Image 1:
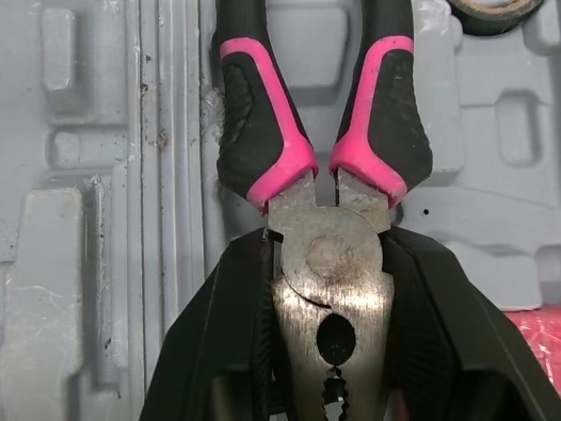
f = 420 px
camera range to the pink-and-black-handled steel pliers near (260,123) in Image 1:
9 cm.
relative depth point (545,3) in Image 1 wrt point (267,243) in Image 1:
4 cm.
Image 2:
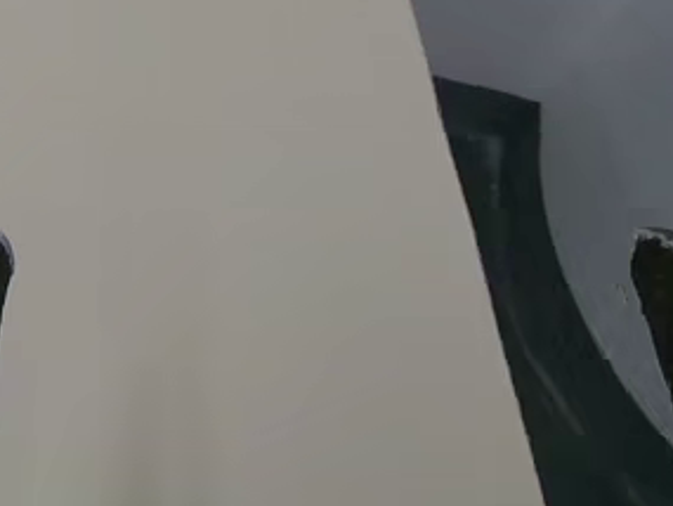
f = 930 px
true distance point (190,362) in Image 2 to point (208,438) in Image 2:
2 cm.
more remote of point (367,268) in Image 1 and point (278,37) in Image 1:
Point (278,37) in Image 1.
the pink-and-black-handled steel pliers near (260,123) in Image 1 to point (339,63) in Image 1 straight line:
4 cm.
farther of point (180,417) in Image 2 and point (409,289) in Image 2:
Point (409,289) in Image 2.
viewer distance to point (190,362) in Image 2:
23 cm.
